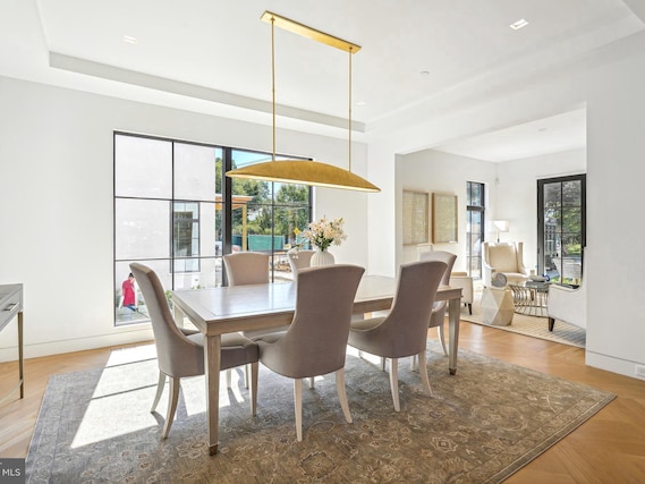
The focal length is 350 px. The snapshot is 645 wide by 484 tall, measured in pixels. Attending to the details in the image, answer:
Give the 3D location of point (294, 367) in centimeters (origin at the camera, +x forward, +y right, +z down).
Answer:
(204, -17, 73)

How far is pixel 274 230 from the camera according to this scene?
191 inches

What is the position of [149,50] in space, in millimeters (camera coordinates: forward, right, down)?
(2974, -1493, -1646)

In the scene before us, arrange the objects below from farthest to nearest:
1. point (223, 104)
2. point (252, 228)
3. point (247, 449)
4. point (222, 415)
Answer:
1. point (252, 228)
2. point (223, 104)
3. point (222, 415)
4. point (247, 449)

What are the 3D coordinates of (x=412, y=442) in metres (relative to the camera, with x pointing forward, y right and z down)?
(2.04, 0.51, 1.15)

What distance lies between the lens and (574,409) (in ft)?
8.10

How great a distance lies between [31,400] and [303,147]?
13.2ft

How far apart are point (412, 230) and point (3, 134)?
5589mm

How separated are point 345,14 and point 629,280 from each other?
3181 millimetres

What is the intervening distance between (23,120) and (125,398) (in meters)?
2.73

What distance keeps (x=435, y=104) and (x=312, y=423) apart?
12.2 ft

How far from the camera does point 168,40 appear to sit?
2.83 metres

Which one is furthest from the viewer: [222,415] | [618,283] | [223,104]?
[223,104]

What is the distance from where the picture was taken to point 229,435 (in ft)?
6.82

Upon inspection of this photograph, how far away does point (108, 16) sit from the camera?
2.50 meters

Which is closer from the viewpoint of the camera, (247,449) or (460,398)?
(247,449)

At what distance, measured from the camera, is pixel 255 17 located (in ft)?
8.43

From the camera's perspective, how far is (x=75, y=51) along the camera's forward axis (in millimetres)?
2959

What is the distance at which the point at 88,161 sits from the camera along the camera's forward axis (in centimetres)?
352

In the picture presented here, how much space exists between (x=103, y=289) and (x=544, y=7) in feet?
14.9

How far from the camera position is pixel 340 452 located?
6.35ft

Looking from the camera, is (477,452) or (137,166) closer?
(477,452)

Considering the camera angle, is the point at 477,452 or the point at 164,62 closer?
the point at 477,452
